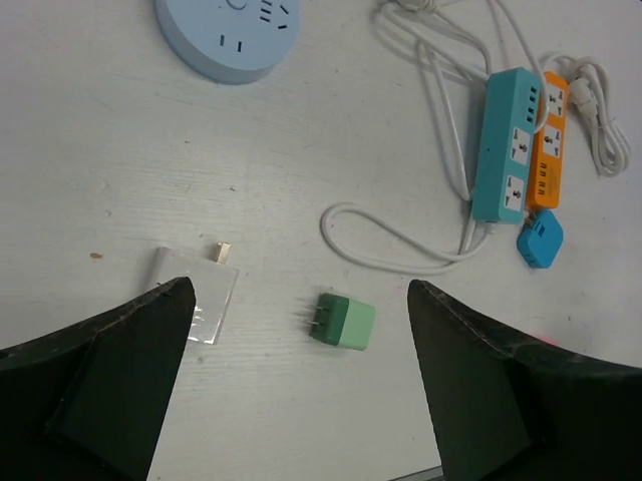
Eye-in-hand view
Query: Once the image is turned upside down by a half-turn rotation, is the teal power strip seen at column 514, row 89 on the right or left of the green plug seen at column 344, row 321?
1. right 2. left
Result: 2. left
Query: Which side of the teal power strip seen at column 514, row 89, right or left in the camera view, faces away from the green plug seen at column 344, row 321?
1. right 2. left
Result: 1. right
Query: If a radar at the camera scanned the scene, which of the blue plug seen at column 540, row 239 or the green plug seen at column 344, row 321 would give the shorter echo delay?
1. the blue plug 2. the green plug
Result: 2. the green plug
